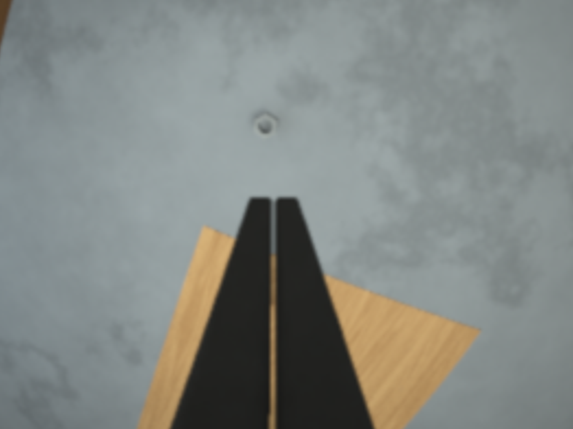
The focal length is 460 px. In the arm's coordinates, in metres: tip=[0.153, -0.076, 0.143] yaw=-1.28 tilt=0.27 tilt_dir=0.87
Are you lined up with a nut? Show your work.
Nut: pixel (259, 130)
Going straight down, the gripper lands at: (319, 91)
Error right in the image: about -0.042 m
Error up in the image: about -0.028 m
Image right, in the arm's axes = (cos(yaw), sin(yaw)) = (cos(-1.28), sin(-1.28)) = (0.287, -0.958)
Image up, in the arm's axes = (-sin(yaw), cos(yaw)) = (0.958, 0.287)
Move = error right * image right + error up * image up = -0.042 * (0.287, -0.958) + (-0.028) * (0.958, 0.287) = (-0.039, 0.032) m
New position = tip + move = (0.153, -0.076) + (-0.039, 0.032) = (0.114, -0.044) m
Length of the move = sqrt((-0.039)^2 + 0.032^2) = 0.050 m
Lined up (within 0.02 m)? 0.050 >= 0.02, so no
